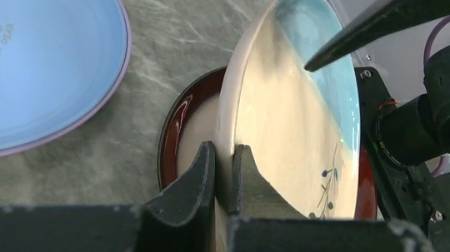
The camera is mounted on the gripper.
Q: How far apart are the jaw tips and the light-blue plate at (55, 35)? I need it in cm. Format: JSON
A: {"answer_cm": 18.7}
